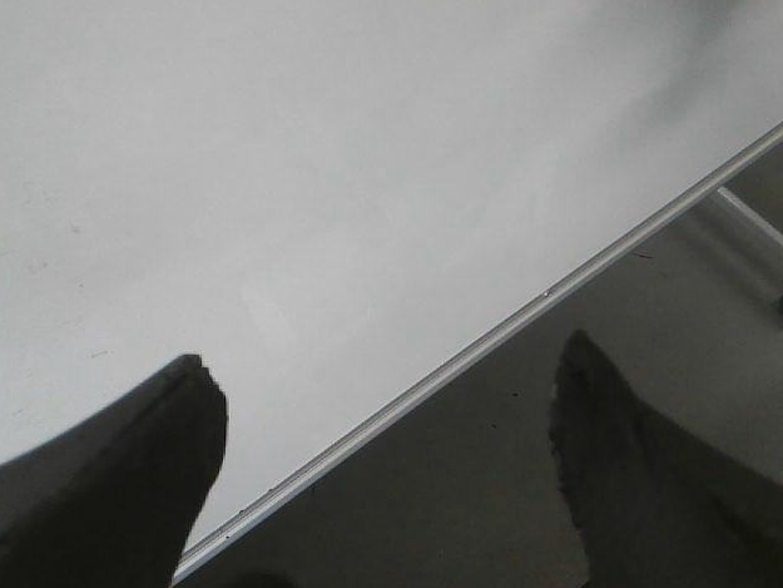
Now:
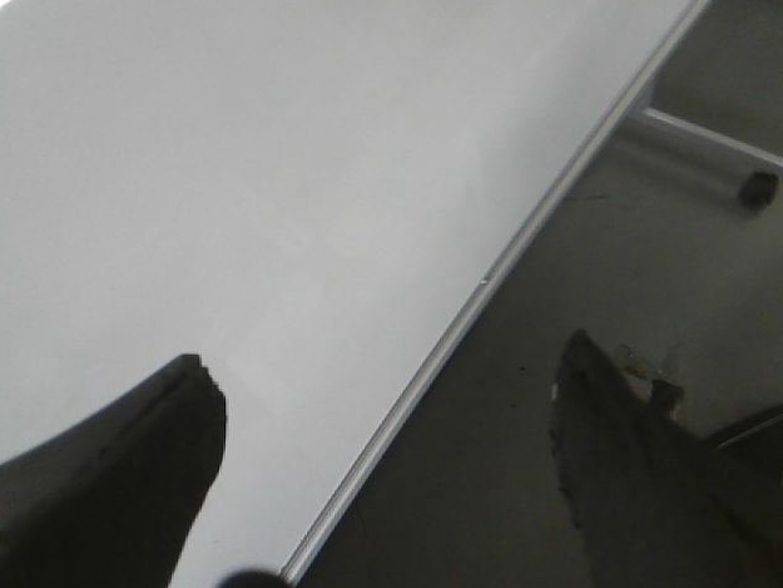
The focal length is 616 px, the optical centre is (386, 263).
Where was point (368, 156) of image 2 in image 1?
[491, 133]
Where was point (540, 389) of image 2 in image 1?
[527, 417]
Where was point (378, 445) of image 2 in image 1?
[395, 410]
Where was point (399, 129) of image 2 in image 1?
[528, 118]
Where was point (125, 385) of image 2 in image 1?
[199, 267]
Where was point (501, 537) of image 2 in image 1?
[444, 541]
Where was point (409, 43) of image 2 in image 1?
[569, 38]
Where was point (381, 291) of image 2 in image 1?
[452, 266]
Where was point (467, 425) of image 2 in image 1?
[447, 426]
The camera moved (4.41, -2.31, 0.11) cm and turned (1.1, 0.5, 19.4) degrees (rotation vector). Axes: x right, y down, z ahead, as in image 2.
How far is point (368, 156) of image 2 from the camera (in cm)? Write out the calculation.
In image 1: (491, 133)
Lens distortion: small
Without the rotation = (491, 133) rotated by (-1.1, -0.5, -19.4) degrees = (438, 119)
Shift in x = 438 - 368 = 70 px
Pixels from centre = 438 - 386 = 52 px
Depth = (focal length * move right - pixels from centre * move ahead) / shift = (616 * 4.41 - 52 * 0.11) / 70 = (2716.56 - 5.72) / 70 = 2710.84 / 70 = 38.7 cm
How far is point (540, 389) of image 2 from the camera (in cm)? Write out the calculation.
In image 1: (527, 417)
Lens distortion: small
Without the rotation = (527, 417) rotated by (-1.1, -0.5, -19.4) degrees = (567, 374)
Shift in x = 567 - 540 = 27 px
Pixels from centre = 567 - 386 = 181 px
Depth = (focal length * move right - pixels from centre * move ahead) / shift = (616 * 4.41 - 181 * 0.11) / 27 = (2716.56 - 19.91) / 27 = 2696.65 / 27 = 99.9 cm
